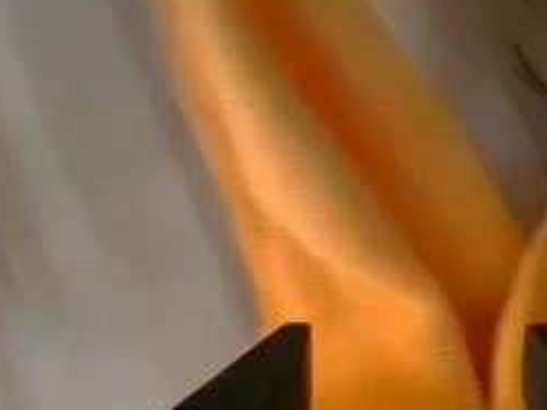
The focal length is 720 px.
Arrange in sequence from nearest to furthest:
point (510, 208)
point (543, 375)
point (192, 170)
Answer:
point (543, 375)
point (510, 208)
point (192, 170)

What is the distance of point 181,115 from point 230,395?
0.490 ft

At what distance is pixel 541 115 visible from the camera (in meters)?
0.185

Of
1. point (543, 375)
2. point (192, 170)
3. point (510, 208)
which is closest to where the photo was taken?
point (543, 375)

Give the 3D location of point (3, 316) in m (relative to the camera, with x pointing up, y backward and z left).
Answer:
(-0.036, -0.237, 0.084)

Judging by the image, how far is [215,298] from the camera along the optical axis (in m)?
0.214

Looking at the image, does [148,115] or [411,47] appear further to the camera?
[148,115]

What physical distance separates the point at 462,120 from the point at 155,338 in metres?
0.111

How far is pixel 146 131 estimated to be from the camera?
222mm

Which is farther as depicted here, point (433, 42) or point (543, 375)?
point (433, 42)

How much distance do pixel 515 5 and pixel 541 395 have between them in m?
0.128

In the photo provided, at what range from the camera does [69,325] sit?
22.9 cm

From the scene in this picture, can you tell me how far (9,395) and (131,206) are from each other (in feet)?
0.241

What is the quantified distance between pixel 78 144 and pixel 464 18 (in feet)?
0.400

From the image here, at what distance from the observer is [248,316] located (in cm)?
21.0

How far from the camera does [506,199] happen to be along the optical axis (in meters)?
0.187

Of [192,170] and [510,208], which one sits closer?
[510,208]

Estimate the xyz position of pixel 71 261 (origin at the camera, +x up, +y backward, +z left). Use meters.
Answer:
(-0.018, -0.229, 0.061)

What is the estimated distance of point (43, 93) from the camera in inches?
9.22

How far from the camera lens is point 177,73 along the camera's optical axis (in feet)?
0.721

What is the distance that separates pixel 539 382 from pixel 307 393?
3.2 cm

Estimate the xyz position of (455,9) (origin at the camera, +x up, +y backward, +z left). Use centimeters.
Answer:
(5.4, -19.3, -5.0)

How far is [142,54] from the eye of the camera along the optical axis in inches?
8.80
